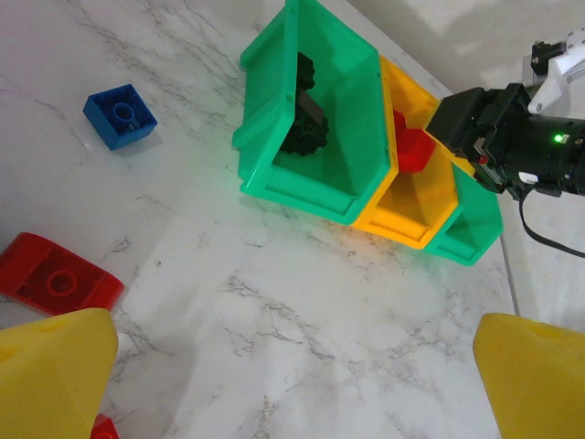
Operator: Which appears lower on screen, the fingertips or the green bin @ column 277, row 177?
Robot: the fingertips
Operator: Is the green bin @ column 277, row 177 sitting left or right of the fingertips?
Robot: left
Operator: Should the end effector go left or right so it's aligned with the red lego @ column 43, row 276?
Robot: left
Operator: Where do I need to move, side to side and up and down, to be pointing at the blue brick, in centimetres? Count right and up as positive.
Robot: -12.0, 1.8
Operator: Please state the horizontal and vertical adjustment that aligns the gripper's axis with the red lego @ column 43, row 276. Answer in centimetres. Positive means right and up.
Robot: -13.0, -4.4
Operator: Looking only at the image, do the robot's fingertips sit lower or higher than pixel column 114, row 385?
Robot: higher
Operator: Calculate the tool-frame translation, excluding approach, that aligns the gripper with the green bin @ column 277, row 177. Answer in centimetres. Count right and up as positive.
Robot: -1.5, -3.7
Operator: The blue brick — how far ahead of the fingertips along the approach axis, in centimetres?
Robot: 16.9
